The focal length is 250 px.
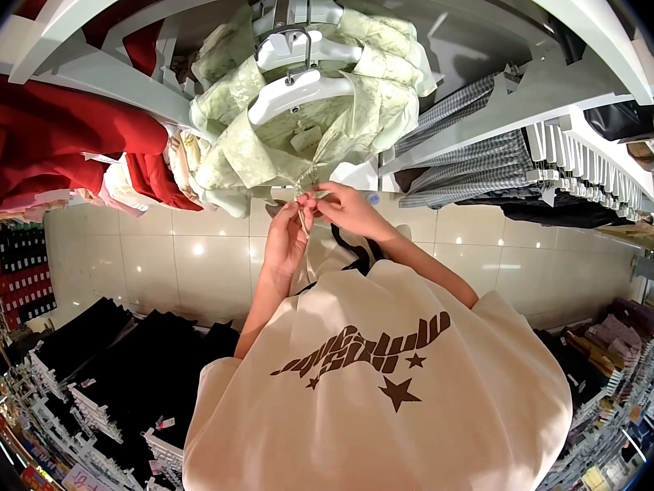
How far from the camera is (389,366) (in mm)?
251

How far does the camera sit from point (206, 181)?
33.4 cm

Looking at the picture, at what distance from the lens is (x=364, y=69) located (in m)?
0.306

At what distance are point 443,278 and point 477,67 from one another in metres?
0.733

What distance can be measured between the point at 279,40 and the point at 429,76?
41.1 cm

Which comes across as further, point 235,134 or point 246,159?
point 246,159

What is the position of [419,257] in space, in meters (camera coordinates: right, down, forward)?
(0.164, 0.021, 0.429)

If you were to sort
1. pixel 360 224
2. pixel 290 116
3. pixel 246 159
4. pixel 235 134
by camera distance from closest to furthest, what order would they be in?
pixel 235 134, pixel 246 159, pixel 290 116, pixel 360 224

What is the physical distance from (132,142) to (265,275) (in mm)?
324

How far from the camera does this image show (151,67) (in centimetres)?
23.6

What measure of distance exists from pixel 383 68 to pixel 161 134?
1.145 feet

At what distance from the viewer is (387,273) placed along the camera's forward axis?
14.99 inches

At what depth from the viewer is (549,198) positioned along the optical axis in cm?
47.7

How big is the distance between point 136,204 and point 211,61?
2.139ft

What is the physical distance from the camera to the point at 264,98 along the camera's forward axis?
0.798 feet

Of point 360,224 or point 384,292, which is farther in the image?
point 360,224

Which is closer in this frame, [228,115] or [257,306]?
[228,115]

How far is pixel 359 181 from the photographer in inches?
53.23

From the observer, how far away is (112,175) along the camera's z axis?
57.3cm

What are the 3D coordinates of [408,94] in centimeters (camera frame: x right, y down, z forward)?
(13.1, -24.2, 34.0)

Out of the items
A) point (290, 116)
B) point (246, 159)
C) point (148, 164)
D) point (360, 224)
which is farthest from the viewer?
point (148, 164)

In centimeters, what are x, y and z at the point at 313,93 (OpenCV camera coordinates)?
(-1.5, -18.7, 27.2)

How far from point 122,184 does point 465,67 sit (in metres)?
1.198
